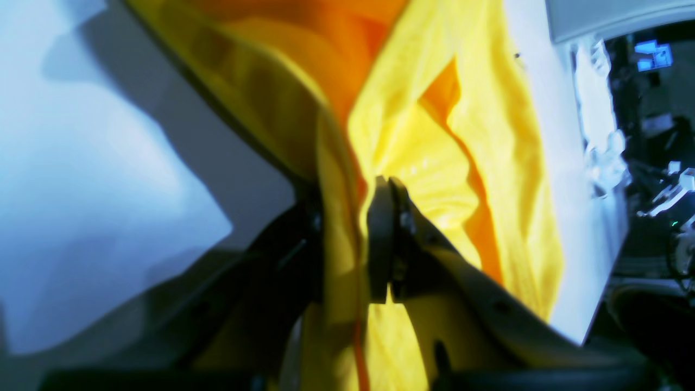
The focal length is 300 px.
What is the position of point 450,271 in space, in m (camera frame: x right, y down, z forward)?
(0.023, 0.017, 0.070)

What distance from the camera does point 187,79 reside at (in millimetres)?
91

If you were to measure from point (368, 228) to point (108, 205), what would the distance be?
7.2 cm

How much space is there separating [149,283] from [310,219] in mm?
49

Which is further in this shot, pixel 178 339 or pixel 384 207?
pixel 384 207

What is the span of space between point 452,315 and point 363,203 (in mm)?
40

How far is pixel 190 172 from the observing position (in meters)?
0.093

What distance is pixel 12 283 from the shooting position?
6.6 cm

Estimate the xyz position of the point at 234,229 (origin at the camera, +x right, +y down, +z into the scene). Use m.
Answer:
(-0.041, 0.011, 0.101)

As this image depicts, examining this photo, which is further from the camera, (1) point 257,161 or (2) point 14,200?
(1) point 257,161

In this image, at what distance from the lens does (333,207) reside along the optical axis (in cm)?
8.9

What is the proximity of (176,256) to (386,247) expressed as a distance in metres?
0.064

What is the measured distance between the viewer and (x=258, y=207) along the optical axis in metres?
0.107

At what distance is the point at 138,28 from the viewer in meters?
0.084

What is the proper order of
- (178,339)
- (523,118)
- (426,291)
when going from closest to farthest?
(178,339), (426,291), (523,118)

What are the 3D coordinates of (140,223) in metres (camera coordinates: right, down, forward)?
(-0.061, 0.007, 0.084)

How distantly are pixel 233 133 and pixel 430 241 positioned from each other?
0.072m

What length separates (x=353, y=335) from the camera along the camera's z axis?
92 millimetres

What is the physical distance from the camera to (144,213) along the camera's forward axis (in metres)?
0.084

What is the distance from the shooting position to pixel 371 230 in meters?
0.091

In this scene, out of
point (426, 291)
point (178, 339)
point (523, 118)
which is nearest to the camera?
point (178, 339)

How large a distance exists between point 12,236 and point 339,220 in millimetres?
77
